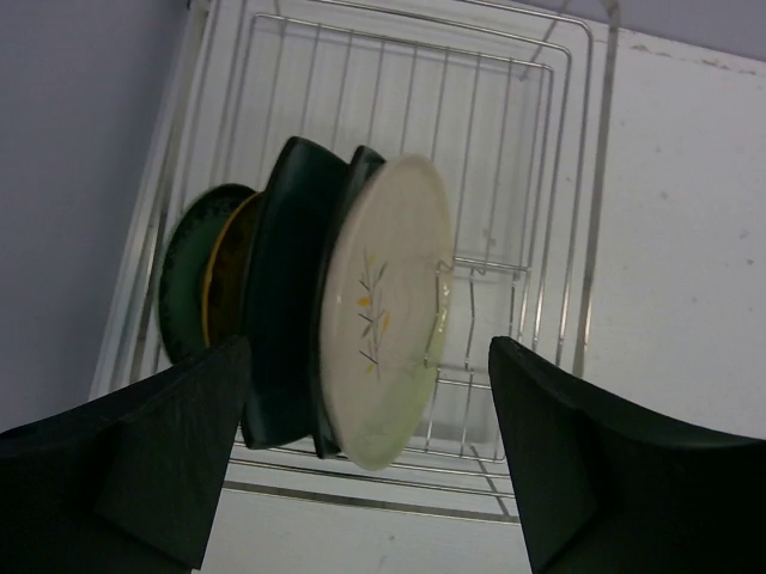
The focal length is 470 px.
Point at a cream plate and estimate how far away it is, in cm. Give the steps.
Location: (384, 371)
Edge pixels: (363, 467), (405, 157)
Size in the image = √((405 − 363)² + (467 − 157)²) = 313 px
Actual size ≈ 18.6 cm
Depth = focal length × actual size ÷ size in the image = 470 × 18.6 ÷ 313 = 27.9 cm
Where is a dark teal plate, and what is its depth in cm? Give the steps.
Location: (302, 194)
Edge pixels: (265, 447), (307, 140)
Size in the image = √((307 − 265)² + (447 − 140)²) = 310 px
Actual size ≈ 16.5 cm
Depth = focal length × actual size ÷ size in the image = 470 × 16.5 ÷ 310 = 25.0 cm
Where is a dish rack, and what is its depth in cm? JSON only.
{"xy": [491, 89], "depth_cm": 44.5}
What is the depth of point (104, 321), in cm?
42.3
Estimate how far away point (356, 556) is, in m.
0.41
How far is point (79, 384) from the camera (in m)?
0.41
